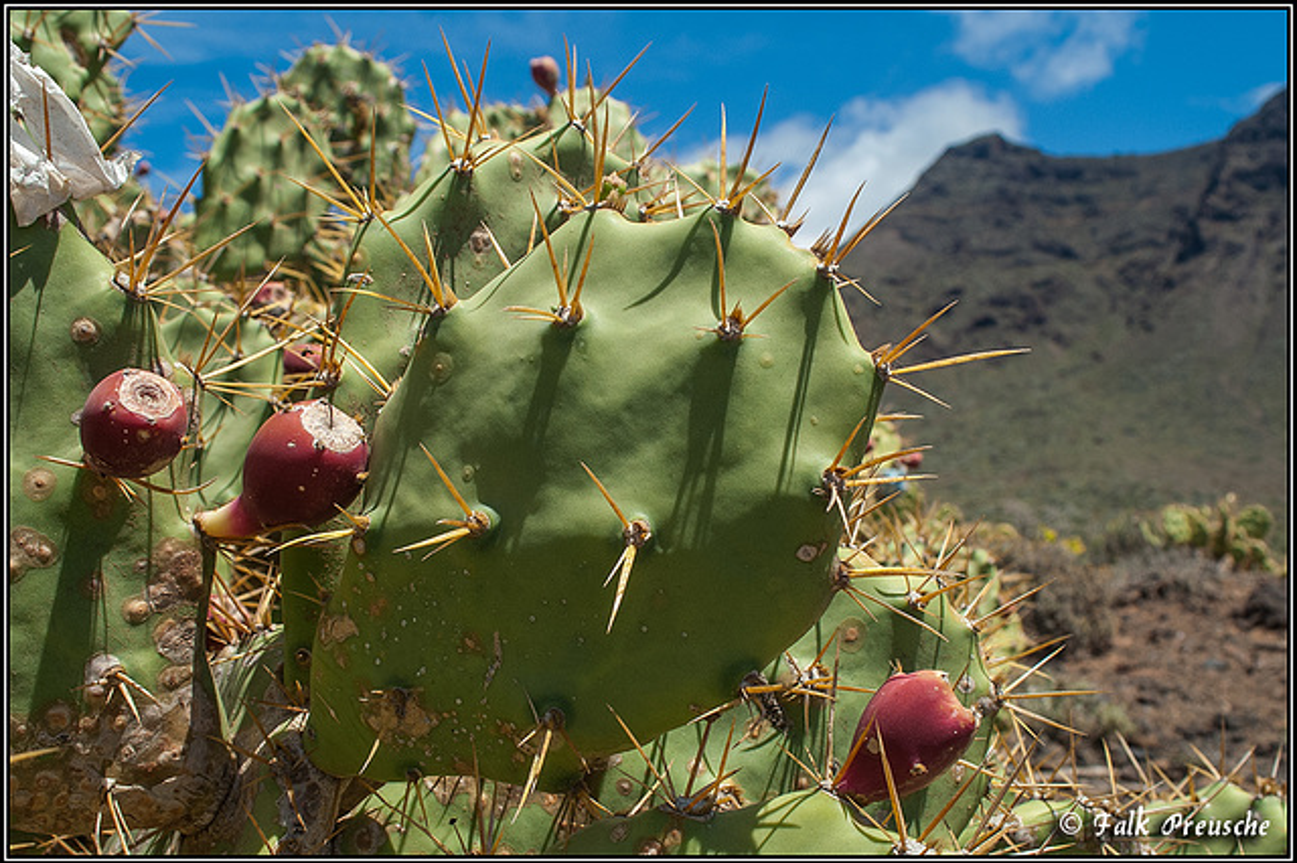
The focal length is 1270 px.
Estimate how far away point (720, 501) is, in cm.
44.0
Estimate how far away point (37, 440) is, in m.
0.514
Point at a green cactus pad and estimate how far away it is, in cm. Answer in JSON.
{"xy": [560, 527], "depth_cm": 44.5}
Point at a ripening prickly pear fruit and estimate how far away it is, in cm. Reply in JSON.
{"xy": [294, 473], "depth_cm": 46.2}
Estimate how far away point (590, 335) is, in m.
0.456
